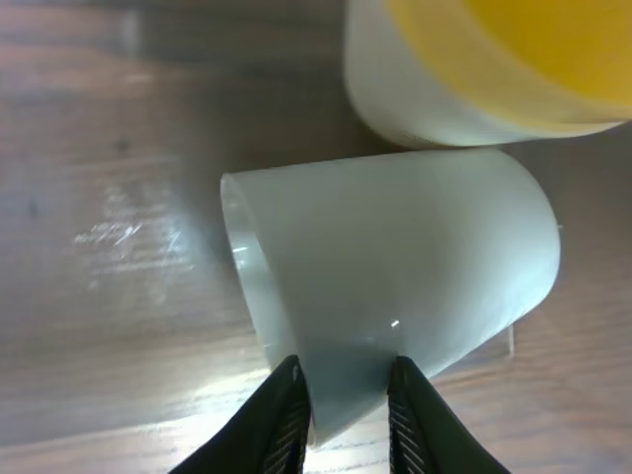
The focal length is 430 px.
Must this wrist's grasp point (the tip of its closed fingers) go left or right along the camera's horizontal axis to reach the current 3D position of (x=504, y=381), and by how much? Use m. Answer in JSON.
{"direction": "right", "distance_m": 0.075}

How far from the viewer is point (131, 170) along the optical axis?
0.162 m

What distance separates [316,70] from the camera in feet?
0.543

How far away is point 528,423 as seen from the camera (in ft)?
0.586

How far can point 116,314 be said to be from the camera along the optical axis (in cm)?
16.4

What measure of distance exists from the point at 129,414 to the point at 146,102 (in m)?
0.117

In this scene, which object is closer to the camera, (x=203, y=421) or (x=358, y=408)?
(x=358, y=408)

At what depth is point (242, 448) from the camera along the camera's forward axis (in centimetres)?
6.3

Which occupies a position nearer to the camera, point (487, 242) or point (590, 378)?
point (487, 242)

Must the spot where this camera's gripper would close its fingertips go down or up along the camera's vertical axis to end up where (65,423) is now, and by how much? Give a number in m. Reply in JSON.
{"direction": "down", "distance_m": 0.035}

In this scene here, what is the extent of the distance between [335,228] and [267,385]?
0.128ft

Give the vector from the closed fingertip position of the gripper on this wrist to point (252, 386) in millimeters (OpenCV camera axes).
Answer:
(-31, 24, 74)

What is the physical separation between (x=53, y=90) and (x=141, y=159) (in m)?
0.039

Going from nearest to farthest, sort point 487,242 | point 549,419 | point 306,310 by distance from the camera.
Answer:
point 306,310 → point 487,242 → point 549,419

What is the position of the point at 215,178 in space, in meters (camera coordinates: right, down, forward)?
(-0.038, -0.022, 0.165)

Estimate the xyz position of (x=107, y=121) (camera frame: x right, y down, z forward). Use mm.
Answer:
(-76, -42, 161)

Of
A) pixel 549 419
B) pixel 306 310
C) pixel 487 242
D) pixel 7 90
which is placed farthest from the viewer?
pixel 549 419

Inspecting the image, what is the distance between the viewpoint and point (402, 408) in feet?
0.250

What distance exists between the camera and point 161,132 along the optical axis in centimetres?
16.3

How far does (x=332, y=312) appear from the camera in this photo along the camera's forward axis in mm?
94

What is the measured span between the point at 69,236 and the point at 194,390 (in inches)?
2.90

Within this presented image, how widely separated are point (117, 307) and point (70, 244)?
0.029 metres

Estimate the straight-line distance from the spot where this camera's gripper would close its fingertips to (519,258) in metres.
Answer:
0.066

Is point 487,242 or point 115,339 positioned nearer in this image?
point 487,242

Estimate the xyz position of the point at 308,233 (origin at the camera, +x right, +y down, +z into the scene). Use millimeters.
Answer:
(-1, -1, 101)

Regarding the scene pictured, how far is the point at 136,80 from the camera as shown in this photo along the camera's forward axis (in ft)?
0.529

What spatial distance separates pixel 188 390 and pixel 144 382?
0.017m
